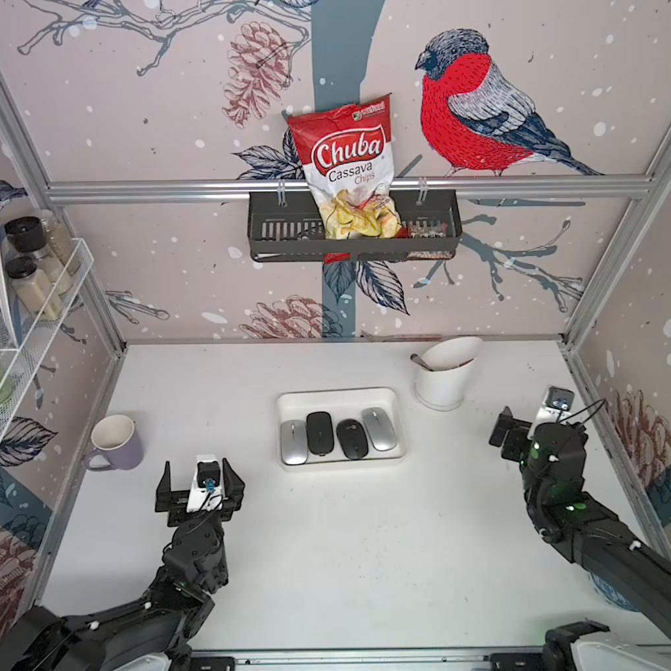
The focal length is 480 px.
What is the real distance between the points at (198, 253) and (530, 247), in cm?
76.4
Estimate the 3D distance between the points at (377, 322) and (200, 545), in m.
0.780
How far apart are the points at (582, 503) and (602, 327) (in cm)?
70.6
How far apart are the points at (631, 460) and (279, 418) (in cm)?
78.2
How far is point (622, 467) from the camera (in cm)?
104.3
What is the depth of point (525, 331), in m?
1.262
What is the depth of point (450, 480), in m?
1.037
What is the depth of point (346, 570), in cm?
86.0
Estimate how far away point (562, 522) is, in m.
0.612
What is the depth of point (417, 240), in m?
0.904
